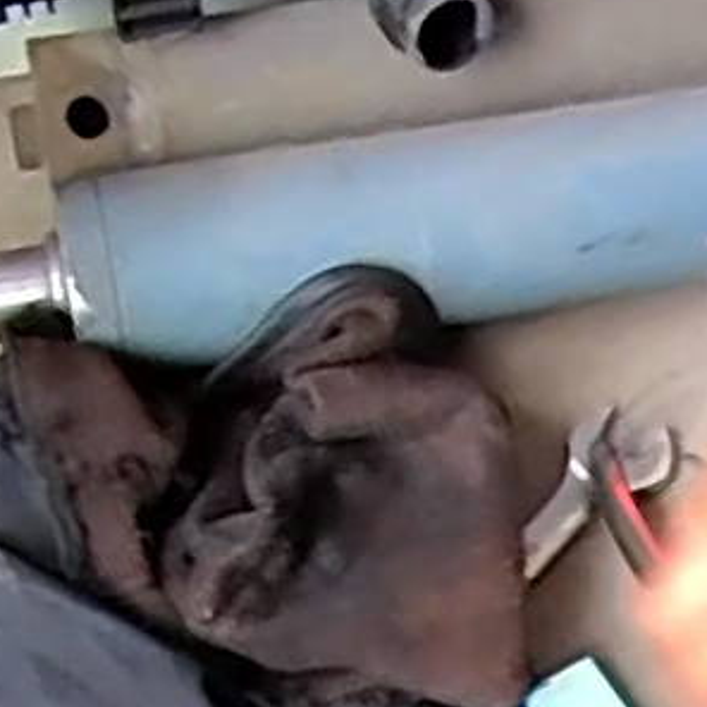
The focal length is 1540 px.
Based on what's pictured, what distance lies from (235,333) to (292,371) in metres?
0.03

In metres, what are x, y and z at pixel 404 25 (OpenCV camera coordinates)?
(0.018, -0.114, 0.530)

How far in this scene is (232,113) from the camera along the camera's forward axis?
1.820ft

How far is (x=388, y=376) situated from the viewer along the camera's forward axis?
1.663 ft

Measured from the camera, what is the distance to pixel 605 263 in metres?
0.54

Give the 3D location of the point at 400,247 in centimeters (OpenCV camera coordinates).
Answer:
(1.6, -3.6, 52.5)

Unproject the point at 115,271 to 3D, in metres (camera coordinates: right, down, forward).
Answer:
(-0.078, -0.027, 0.506)

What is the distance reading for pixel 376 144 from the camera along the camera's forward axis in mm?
544

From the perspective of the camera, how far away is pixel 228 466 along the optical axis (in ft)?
1.61

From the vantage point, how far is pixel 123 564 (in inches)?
18.74

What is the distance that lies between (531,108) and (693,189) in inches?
2.64

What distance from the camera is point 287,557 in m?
0.48

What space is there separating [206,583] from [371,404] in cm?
7.9

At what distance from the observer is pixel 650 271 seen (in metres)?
0.55

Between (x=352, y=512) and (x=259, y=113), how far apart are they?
157 millimetres

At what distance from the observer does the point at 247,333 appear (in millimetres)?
513

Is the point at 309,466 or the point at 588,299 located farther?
the point at 588,299

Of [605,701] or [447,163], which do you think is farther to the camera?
[447,163]

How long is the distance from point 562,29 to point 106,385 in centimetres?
22.1

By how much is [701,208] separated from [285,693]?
222 millimetres
